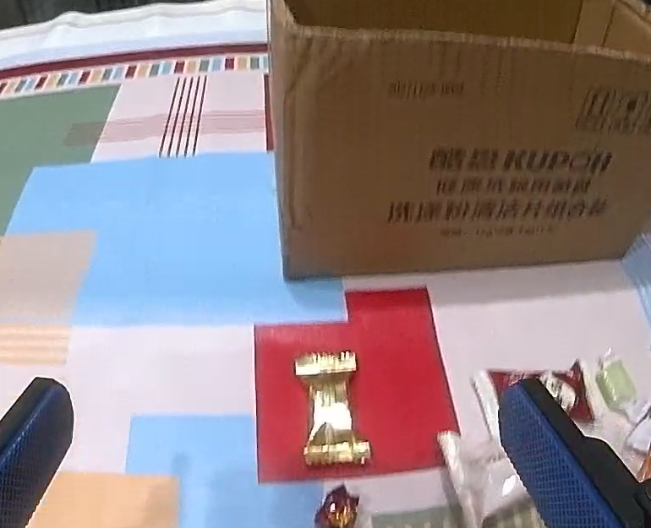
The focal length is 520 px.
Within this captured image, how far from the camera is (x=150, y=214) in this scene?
0.324 metres

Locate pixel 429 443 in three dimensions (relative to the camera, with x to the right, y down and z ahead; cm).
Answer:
(5.0, 8.5, 23.2)

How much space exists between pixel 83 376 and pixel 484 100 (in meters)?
0.233

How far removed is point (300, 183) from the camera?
9.23 inches

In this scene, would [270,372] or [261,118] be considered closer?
[270,372]

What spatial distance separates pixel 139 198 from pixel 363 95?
0.194m

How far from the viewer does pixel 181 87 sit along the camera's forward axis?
436mm

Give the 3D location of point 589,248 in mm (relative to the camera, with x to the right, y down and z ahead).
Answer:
(167, -8, 299)

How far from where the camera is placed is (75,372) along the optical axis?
244mm

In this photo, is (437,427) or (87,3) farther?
(87,3)

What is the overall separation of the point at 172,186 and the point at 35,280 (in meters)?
0.114

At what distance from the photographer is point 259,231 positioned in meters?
0.317

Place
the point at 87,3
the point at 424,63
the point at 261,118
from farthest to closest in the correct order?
the point at 87,3 > the point at 261,118 > the point at 424,63

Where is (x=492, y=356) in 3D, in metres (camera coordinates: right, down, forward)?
(0.089, 0.049, 0.265)

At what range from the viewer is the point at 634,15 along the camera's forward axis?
0.263 meters

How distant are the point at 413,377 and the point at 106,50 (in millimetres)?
464

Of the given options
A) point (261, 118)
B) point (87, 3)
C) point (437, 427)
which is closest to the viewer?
point (437, 427)

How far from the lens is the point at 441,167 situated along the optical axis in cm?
23.4

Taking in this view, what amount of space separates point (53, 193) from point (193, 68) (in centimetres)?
19.9

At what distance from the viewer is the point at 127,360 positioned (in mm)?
252

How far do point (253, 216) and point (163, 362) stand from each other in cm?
11.5

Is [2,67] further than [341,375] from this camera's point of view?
Yes

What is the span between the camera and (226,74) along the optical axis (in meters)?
0.451
